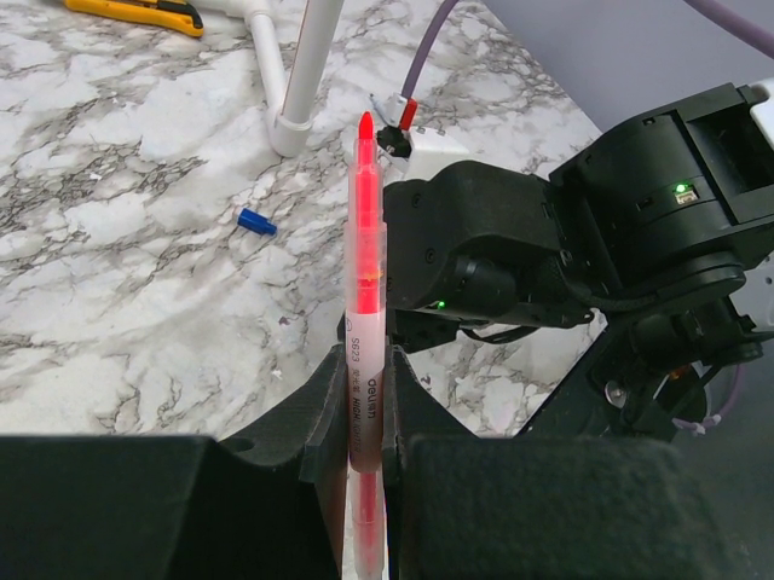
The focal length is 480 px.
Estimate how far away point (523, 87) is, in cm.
69.1
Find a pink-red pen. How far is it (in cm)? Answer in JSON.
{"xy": [363, 290], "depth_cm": 11.2}
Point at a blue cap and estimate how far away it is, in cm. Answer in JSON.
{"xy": [254, 222], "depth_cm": 41.7}
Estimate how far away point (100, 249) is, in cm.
36.7
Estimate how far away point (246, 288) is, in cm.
40.0
